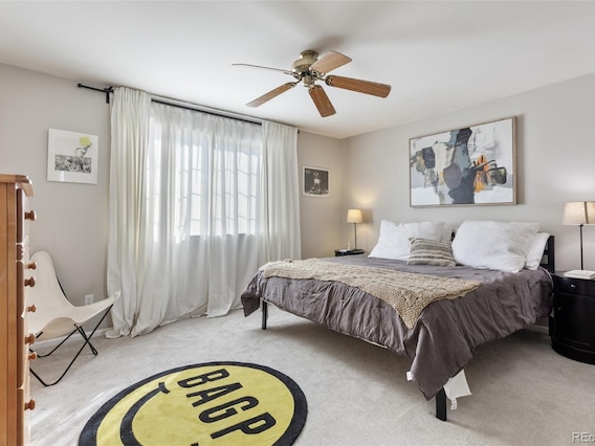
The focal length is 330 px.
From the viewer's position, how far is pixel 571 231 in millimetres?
3076

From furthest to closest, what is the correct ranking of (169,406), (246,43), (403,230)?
(403,230) → (246,43) → (169,406)

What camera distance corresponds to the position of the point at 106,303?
282 centimetres

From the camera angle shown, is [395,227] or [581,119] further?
[395,227]

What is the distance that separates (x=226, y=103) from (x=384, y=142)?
2349mm

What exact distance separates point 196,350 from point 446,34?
320cm

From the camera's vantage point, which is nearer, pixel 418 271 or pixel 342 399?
pixel 342 399

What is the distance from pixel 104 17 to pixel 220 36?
0.74 metres

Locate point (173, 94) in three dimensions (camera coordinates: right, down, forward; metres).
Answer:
(-1.32, -1.37, 3.51)

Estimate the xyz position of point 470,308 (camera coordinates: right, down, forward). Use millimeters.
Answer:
(1122, 552, 2073)

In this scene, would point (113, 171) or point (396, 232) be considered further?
point (396, 232)

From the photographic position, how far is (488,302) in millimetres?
2228

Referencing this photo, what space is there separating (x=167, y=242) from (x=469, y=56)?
3.40 m

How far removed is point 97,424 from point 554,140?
436cm

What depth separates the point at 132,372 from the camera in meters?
2.45

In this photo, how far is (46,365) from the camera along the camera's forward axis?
8.44ft

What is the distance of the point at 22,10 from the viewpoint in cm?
213

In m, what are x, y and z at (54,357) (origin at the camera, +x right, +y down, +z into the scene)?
(-2.00, 1.11, 2.73)

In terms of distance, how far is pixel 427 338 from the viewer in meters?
1.80

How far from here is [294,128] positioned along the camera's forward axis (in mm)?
4662

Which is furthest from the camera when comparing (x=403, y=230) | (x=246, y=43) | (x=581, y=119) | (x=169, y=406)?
(x=403, y=230)

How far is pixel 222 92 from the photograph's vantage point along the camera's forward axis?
3422 millimetres

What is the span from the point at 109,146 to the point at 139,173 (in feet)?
1.27
